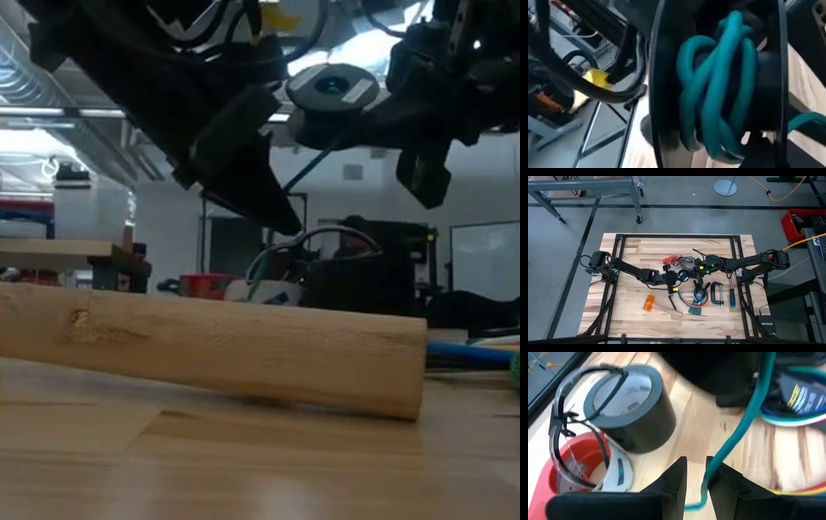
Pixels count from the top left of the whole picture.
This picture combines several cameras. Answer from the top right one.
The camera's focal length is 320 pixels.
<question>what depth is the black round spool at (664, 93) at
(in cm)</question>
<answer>10.6 centimeters</answer>
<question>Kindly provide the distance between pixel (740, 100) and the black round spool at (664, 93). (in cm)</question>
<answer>2.5 centimeters</answer>
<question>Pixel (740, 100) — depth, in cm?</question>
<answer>10.7 centimeters</answer>
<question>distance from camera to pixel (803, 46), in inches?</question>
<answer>6.3 inches</answer>
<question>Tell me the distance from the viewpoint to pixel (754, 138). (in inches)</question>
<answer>4.0 inches</answer>
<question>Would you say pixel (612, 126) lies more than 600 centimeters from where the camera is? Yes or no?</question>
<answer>no</answer>
